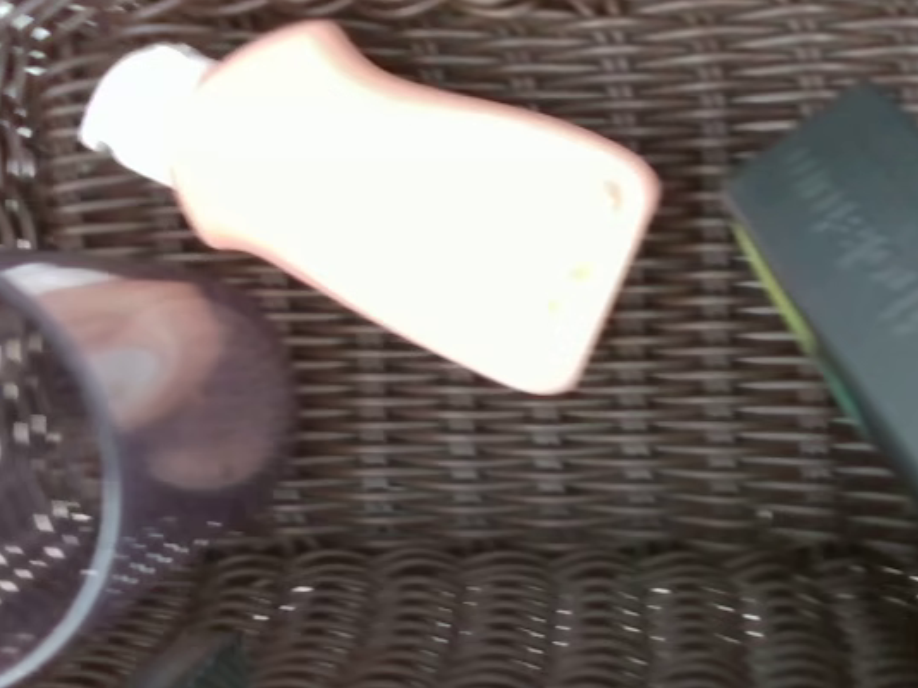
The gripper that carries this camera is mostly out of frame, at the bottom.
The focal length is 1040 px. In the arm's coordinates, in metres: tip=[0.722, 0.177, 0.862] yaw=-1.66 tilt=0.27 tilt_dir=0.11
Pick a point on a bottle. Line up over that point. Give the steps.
Bottle: pixel (477, 226)
Where the gripper would land: (599, 460)
Gap right in the picture: about -0.024 m
Gap up in the picture: about 0.053 m
Picture right, in the arm's axes = (cos(yaw), sin(yaw)) = (cos(-1.66), sin(-1.66)) = (-0.089, -0.996)
Picture up, in the arm's axes = (-sin(yaw), cos(yaw)) = (0.996, -0.089)
Move = gap right * picture right + gap up * picture up = -0.024 * (-0.089, -0.996) + 0.053 * (0.996, -0.089) = (0.055, 0.019) m
Goal = tip + move = (0.722, 0.177) + (0.055, 0.019) = (0.777, 0.196) m
Distance to move = sqrt(0.055^2 + 0.019^2) = 0.058 m
Lined up to begin with (within 0.02 m)? 0.058 >= 0.02, so no
